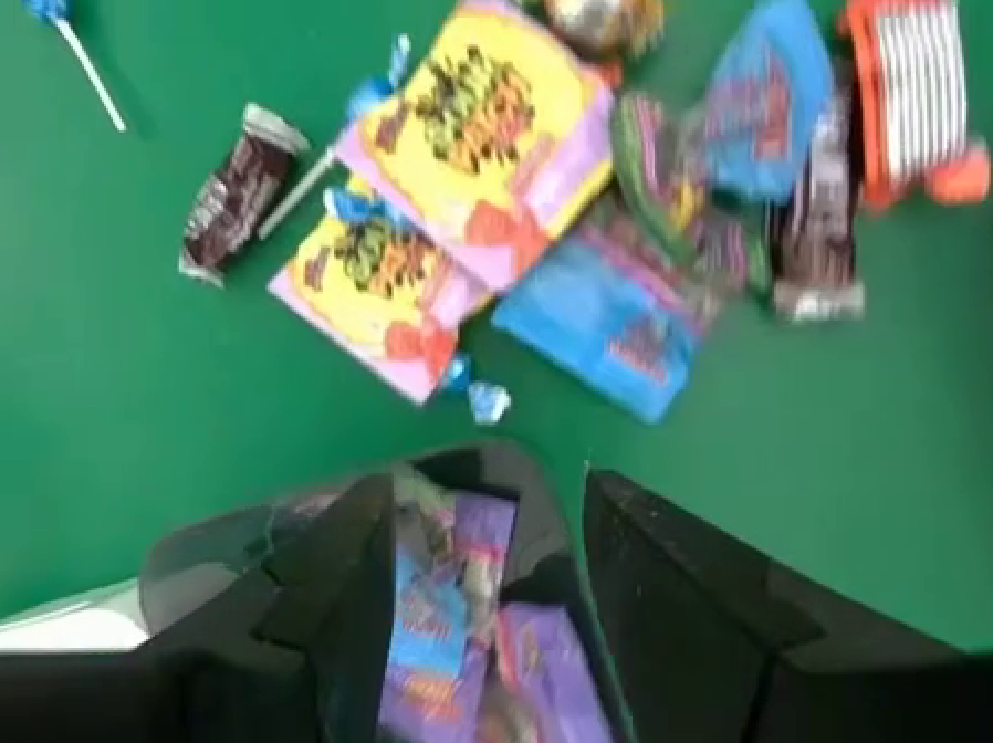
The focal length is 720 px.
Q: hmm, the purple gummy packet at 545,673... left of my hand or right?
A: Right.
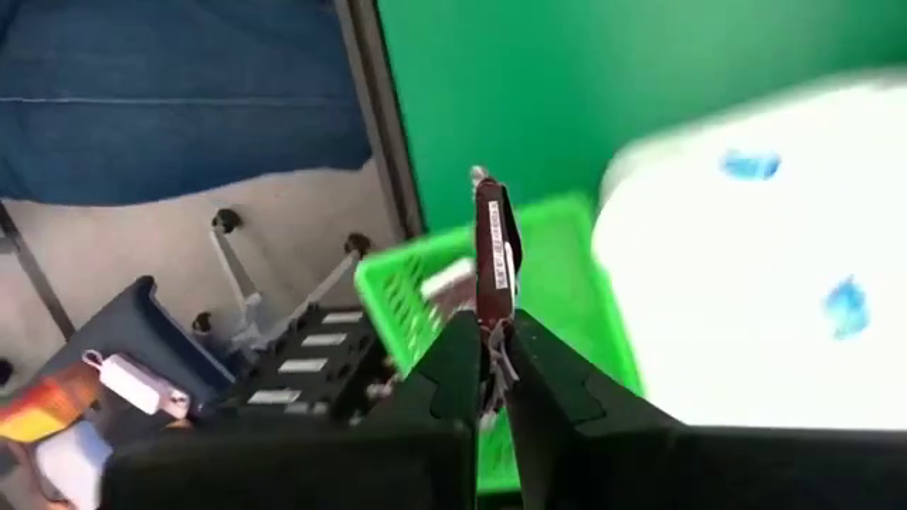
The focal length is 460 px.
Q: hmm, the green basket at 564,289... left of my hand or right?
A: Right.
